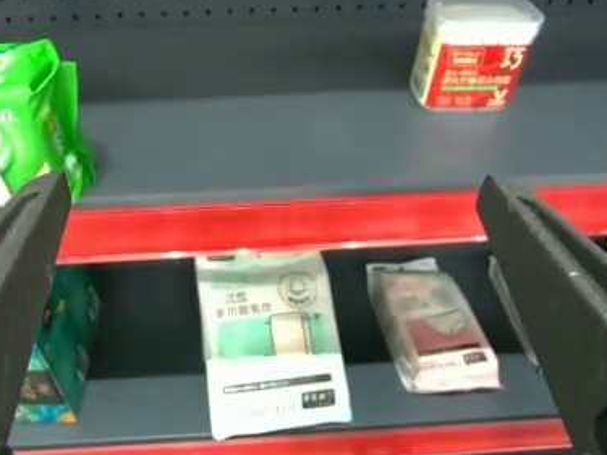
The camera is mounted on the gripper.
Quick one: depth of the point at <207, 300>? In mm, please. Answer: 688 millimetres.
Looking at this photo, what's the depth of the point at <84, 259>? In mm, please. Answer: 387 millimetres.
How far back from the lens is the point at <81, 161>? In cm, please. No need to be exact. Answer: 37 centimetres.
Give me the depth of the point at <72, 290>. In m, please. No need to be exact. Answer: 0.68 metres.
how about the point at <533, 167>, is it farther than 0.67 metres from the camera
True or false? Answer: False.
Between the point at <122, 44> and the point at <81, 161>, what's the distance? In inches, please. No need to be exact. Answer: 10 inches.
